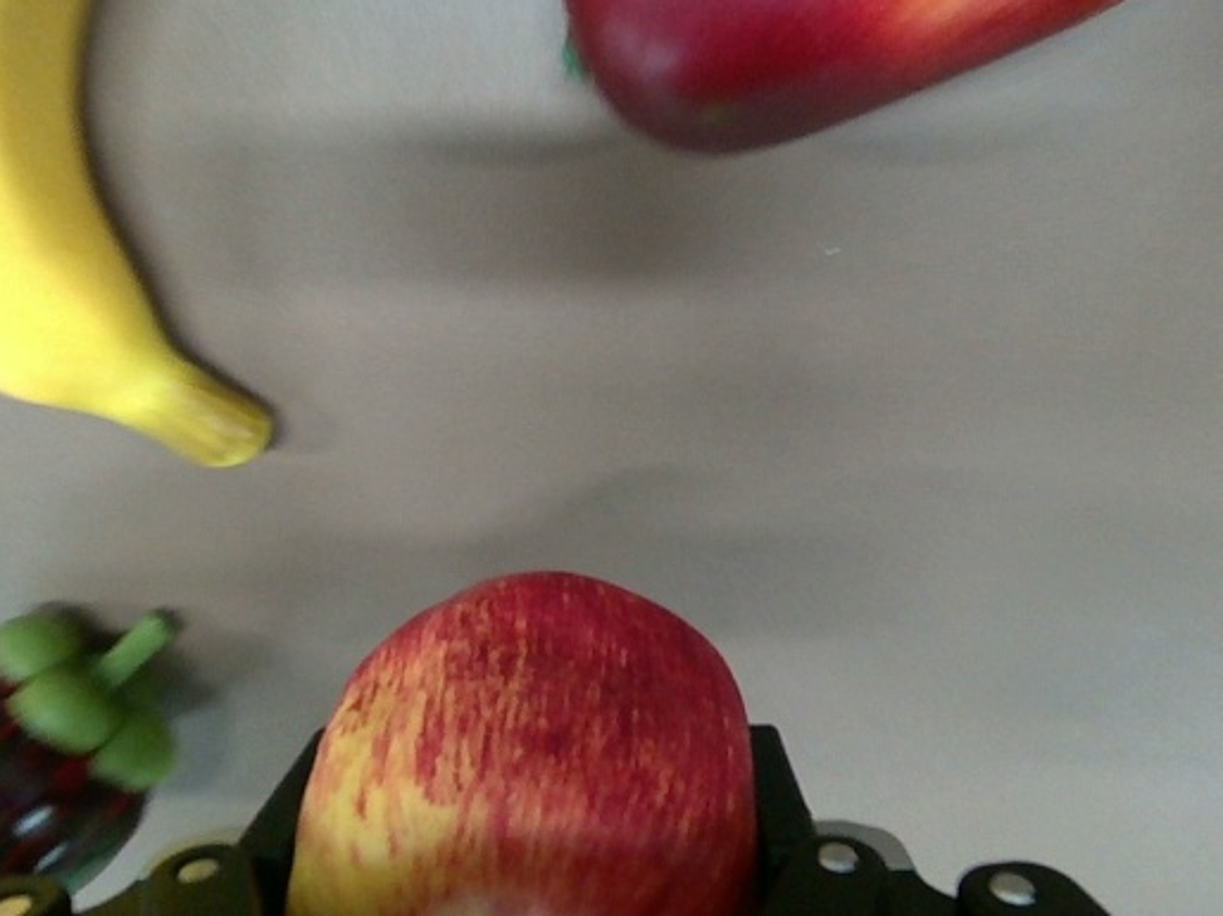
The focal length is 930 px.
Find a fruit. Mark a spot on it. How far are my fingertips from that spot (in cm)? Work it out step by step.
Where the fingertips would meet: pixel (549, 768), depth ≈ 16.4 cm
Fruit: pixel (529, 812), depth ≈ 11.0 cm
Forward = object depth - fingertip depth = 11.0 - 16.4 = -5.4 cm
Right of the fingertips ≈ 0.1 cm
Down from the fingertips ≈ -1.5 cm
Total distance = √(forward² + right² + down²) = √((-5.4)² + 0.1² + (-1.5)²) = 5.6 cm
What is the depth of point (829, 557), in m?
0.223
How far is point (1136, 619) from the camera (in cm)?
22.8
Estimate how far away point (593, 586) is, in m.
0.147
